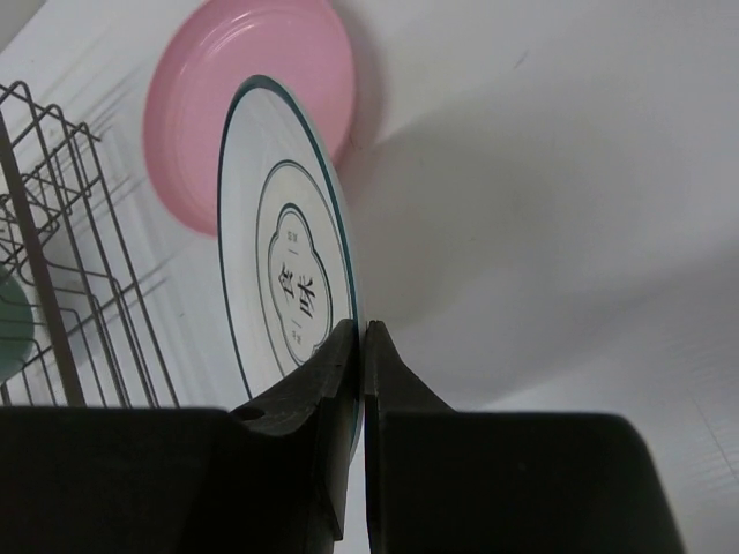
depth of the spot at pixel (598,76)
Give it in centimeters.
26.1
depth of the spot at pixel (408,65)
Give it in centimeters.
31.0
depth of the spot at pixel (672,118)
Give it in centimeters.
24.5
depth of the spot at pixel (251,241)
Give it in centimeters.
21.6
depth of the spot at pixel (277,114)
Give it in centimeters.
17.4
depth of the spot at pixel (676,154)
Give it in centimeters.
24.4
